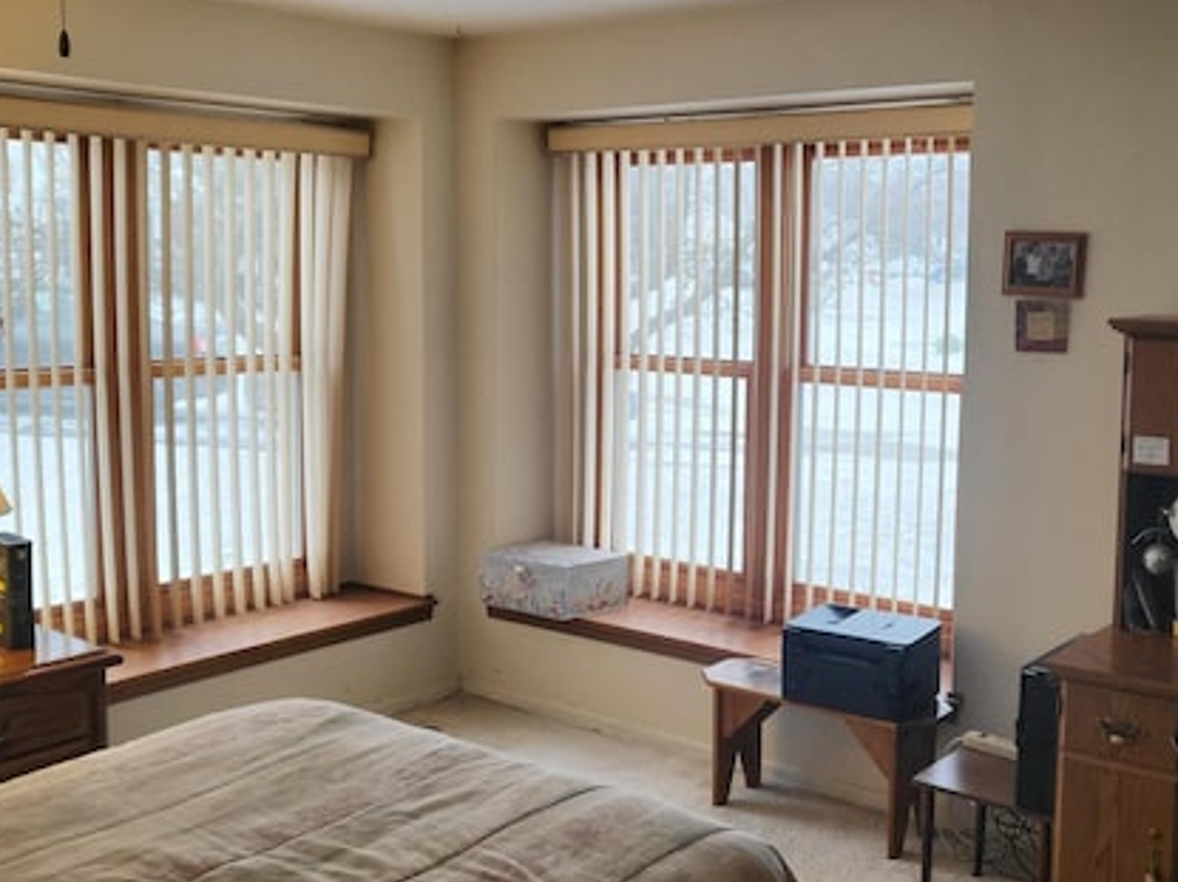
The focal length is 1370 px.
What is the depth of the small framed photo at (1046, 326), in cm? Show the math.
Endpoints: (1015, 326), (1070, 326)
Actual size: about 15.0 cm
Size in the image = 1070 - 1015 = 55 px
Depth = focal length * actual size / size in the image = 1370 * 15.0 / 55 = 373.6 cm
